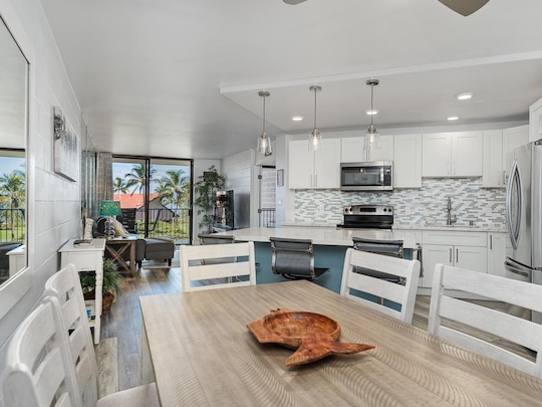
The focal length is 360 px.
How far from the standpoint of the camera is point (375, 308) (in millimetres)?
1616

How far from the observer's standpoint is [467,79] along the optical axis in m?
3.29

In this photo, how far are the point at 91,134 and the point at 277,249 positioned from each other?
16.6ft

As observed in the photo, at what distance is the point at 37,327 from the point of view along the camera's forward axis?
2.52 feet

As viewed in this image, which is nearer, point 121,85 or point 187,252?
point 187,252

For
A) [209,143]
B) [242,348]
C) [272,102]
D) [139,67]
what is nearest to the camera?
[242,348]

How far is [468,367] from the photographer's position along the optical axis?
0.90 metres

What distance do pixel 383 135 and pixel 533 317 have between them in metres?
3.22

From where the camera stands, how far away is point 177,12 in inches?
91.2

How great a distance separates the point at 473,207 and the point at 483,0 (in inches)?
163

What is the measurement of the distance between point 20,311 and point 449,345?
188 cm

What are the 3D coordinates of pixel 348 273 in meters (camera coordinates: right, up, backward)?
(0.38, -0.34, -1.73)

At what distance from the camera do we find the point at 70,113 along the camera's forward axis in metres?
3.75

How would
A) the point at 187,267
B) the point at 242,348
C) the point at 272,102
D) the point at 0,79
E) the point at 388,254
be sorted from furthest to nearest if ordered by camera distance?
1. the point at 272,102
2. the point at 388,254
3. the point at 187,267
4. the point at 0,79
5. the point at 242,348

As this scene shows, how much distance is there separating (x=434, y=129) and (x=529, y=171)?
2377 millimetres

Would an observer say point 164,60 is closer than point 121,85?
Yes

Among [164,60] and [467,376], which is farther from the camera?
[164,60]

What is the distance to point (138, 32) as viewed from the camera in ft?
8.51

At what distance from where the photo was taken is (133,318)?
3.65 meters

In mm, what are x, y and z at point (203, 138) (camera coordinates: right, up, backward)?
(-1258, 1217, -6801)

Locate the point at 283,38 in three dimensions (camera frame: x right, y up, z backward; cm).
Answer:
(9, 119, -262)

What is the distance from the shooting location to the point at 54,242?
9.29 ft

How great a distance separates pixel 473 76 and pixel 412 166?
201cm
